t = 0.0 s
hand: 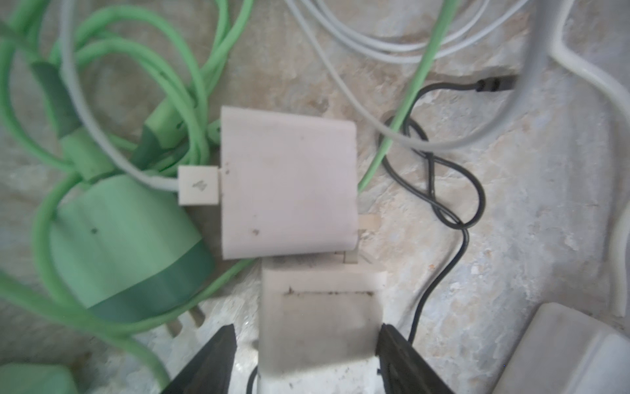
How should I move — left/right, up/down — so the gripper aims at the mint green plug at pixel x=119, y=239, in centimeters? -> left by 6.1 centimetres, up by 4.7 centimetres
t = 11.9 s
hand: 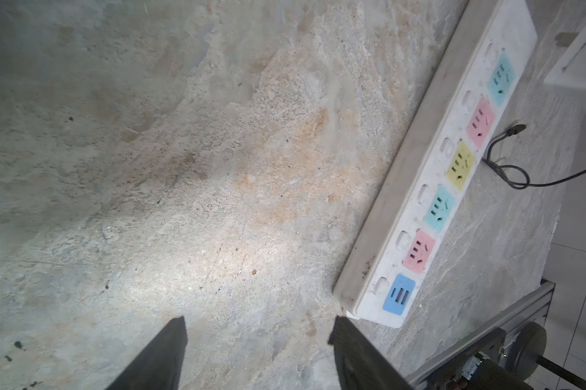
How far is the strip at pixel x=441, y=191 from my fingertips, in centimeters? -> around 21.6 centimetres
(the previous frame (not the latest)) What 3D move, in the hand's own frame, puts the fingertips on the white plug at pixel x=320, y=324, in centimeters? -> right by 0.5 centimetres, up by 1.8 centimetres, back by 1.0 centimetres
